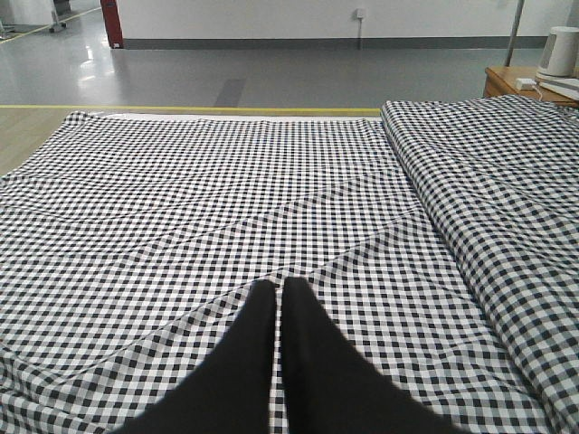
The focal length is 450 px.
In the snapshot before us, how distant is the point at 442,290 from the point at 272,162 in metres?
0.590

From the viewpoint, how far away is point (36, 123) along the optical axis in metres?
2.951

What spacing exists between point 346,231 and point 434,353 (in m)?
0.319

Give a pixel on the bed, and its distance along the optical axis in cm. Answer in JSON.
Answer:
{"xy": [227, 208], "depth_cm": 100.2}

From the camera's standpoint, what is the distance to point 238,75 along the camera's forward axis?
12.736 ft

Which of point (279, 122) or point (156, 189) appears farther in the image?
point (279, 122)

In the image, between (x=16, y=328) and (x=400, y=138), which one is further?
(x=400, y=138)

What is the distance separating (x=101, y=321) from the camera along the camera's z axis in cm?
71.1

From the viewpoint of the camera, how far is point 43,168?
3.902 feet

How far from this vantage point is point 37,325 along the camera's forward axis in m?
0.708

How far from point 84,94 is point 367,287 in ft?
11.181

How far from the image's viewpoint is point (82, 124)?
145.6 cm

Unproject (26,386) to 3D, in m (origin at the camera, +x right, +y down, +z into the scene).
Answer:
(-0.330, 0.244, 0.588)

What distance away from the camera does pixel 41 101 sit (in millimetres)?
3424

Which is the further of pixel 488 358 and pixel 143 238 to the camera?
pixel 143 238

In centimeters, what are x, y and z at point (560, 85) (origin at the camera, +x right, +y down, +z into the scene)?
(105.3, -43.0, 169.8)

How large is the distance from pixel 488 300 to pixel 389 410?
701 mm

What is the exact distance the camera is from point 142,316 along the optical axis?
71.7 centimetres
